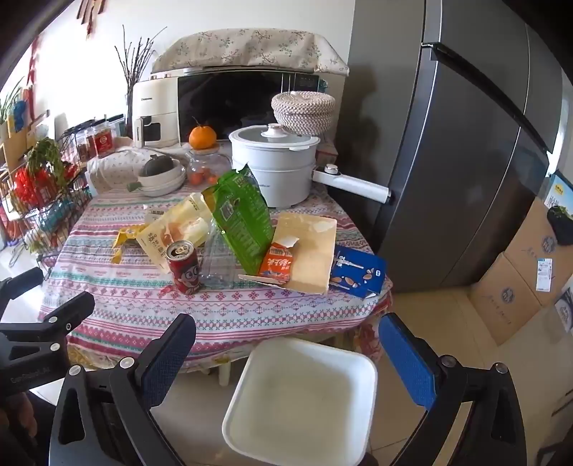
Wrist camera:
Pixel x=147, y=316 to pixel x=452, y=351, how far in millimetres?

938

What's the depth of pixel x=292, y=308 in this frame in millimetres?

351

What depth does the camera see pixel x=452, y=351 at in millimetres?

592

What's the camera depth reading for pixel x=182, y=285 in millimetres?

336

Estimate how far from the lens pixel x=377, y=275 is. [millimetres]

372

